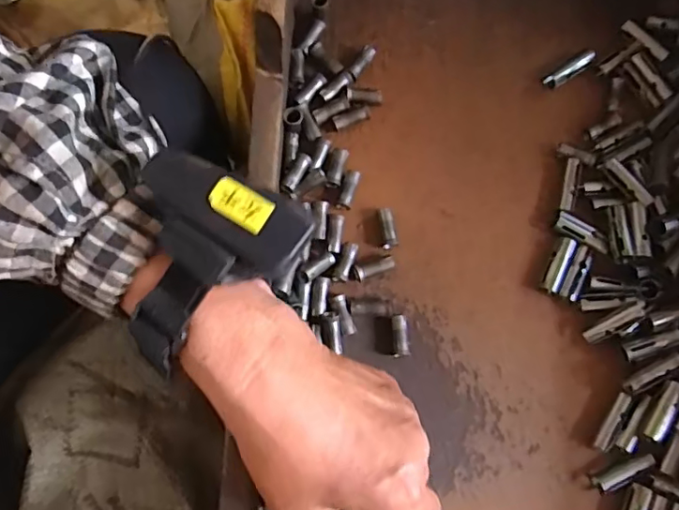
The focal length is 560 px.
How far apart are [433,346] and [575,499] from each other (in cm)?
12.2

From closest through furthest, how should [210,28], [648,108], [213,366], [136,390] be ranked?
[213,366] → [136,390] → [648,108] → [210,28]

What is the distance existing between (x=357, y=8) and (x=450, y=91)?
0.288 ft

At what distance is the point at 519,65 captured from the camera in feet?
1.299

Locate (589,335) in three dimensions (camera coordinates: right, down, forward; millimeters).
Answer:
(153, 49, 346)

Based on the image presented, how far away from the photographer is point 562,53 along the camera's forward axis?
393mm

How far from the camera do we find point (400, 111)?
1.247 feet

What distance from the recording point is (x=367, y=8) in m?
0.396

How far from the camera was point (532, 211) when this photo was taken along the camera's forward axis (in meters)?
0.370

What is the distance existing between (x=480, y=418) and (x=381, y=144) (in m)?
0.185

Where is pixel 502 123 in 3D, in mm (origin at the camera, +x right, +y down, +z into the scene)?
(111, -90, 385)

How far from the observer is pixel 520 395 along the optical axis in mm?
347

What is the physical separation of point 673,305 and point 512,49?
0.662 feet

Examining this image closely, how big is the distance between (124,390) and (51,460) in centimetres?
5.4

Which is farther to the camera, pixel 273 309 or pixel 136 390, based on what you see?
pixel 136 390

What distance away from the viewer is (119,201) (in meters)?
0.243

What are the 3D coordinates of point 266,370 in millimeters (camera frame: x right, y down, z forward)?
(-31, 49, 239)

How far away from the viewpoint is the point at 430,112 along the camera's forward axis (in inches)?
15.09

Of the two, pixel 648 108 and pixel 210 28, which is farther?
pixel 210 28

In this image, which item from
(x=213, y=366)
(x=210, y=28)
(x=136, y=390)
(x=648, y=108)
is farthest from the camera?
(x=210, y=28)

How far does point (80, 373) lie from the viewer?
0.331 m

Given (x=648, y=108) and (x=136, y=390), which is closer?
(x=136, y=390)

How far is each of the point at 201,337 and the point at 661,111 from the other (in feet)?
1.101
